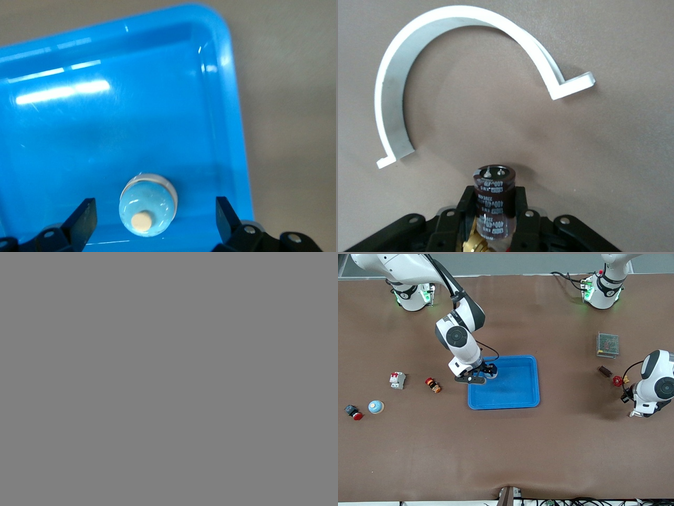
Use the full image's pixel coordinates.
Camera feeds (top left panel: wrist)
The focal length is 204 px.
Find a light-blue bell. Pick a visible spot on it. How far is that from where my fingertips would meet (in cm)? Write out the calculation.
Where the fingertips would meet: pixel (155, 200), depth ~ 16.4 cm
Light-blue bell: pixel (148, 205), depth ~ 20.3 cm
Ahead = object depth - fingertip depth = 20.3 - 16.4 = 3.9 cm
Right of the fingertips ~ -1.0 cm
Down from the fingertips ~ 1.8 cm
Distance = sqrt(ahead**2 + right**2 + down**2) = sqrt(3.9**2 + (-1.0)**2 + 1.8**2) = 4.4 cm
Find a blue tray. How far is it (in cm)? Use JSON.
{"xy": [231, 104], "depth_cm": 18.3}
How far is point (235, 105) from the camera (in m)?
0.183
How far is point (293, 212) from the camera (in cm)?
22.6
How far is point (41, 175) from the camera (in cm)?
24.5
